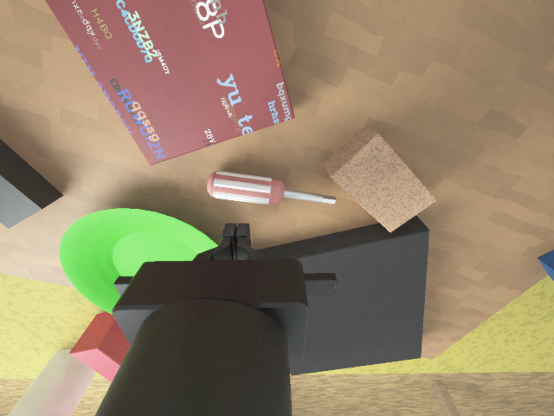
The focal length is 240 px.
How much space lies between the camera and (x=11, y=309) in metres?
0.259

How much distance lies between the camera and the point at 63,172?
0.173m

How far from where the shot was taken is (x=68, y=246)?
187mm

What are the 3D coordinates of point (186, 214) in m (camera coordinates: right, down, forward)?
(-0.074, 0.005, 0.192)

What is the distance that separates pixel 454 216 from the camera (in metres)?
0.194

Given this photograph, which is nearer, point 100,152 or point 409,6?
point 409,6

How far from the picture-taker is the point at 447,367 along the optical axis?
328 mm

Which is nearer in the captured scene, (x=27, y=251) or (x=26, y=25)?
(x=26, y=25)

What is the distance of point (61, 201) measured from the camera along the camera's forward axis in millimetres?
186

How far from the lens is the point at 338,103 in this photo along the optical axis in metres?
0.148

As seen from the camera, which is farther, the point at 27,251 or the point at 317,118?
the point at 27,251

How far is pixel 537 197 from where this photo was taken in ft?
0.604

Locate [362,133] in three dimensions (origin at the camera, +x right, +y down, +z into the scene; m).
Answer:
(0.054, -0.047, 0.150)

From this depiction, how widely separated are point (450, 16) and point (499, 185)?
125 mm

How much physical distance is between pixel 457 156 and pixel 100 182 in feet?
0.853

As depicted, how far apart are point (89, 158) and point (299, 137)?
0.149 metres

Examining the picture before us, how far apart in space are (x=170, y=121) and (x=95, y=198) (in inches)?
4.18
